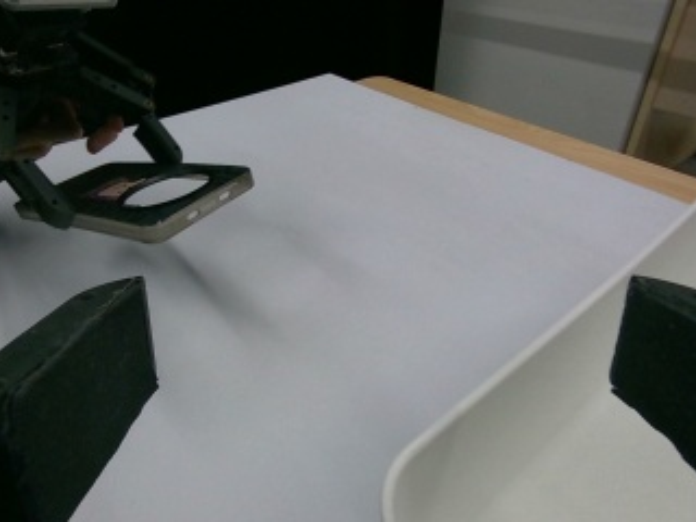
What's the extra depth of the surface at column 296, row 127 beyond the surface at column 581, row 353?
368 millimeters.
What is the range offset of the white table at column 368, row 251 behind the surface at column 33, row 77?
88 millimeters.
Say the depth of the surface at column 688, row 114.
1302 millimeters.
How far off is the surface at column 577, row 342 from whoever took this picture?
179 millimeters.
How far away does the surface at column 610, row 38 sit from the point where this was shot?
1346 millimeters.
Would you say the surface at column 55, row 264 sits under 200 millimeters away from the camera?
No.
